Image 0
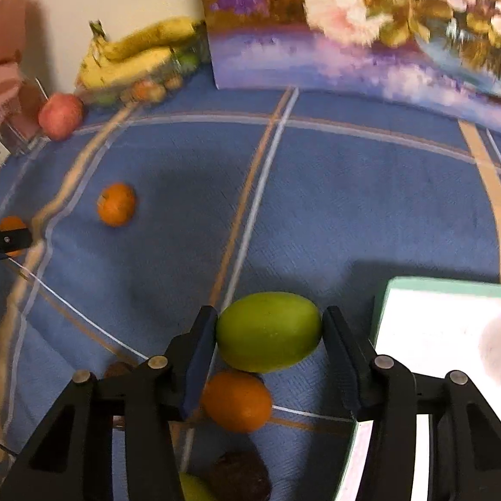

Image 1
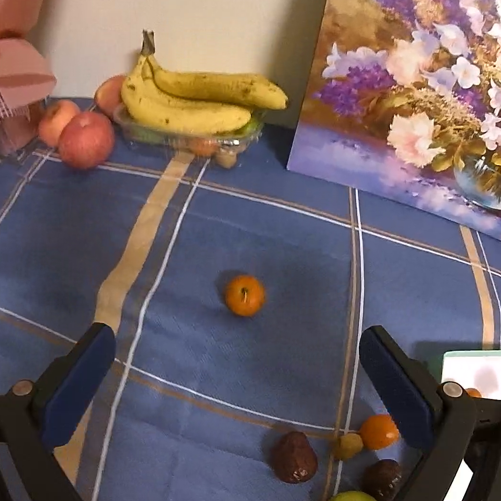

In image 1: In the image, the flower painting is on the right.
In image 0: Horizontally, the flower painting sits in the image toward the right.
